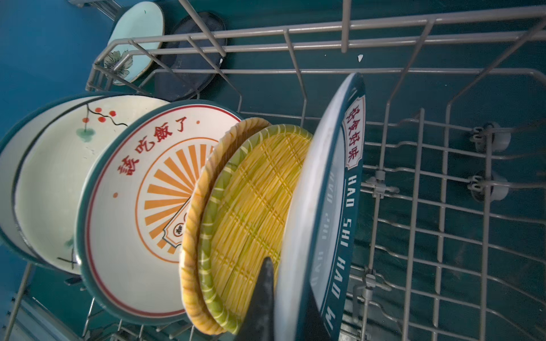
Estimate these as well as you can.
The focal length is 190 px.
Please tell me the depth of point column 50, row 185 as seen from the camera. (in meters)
About 0.177 meters from the camera.
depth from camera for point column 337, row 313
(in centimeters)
About 13.5 centimeters from the camera.
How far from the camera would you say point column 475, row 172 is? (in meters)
0.221 meters, roughly.
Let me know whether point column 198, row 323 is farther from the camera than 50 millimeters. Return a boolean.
true
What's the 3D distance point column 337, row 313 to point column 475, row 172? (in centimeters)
That's roughly 22.4 centimeters.
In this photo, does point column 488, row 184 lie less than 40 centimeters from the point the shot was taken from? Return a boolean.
true
